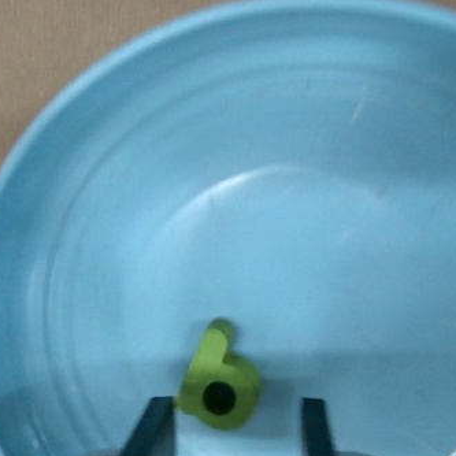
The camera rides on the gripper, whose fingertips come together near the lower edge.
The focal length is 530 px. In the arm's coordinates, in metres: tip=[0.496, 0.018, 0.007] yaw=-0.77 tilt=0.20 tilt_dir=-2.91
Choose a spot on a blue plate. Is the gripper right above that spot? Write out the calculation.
Blue plate: pixel (442, 244)
Spot straight below the gripper: (240, 428)
Gap right in the image: about 0.060 m
Gap up in the image: about 0.063 m
Image right, in the arm's axes = (cos(yaw), sin(yaw)) = (cos(-0.77), sin(-0.77)) = (0.718, -0.696)
Image up, in the arm's axes = (-sin(yaw), cos(yaw)) = (0.696, 0.718)
Move = gap right * image right + gap up * image up = 0.060 * (0.718, -0.696) + 0.063 * (0.696, 0.718) = (0.087, 0.003) m
Goal = tip + move = (0.496, 0.018) + (0.087, 0.003) = (0.583, 0.021) m
Distance to move = sqrt(0.087^2 + 0.003^2) = 0.087 m
Lined up (within 0.02 m)? 0.087 >= 0.02, so no
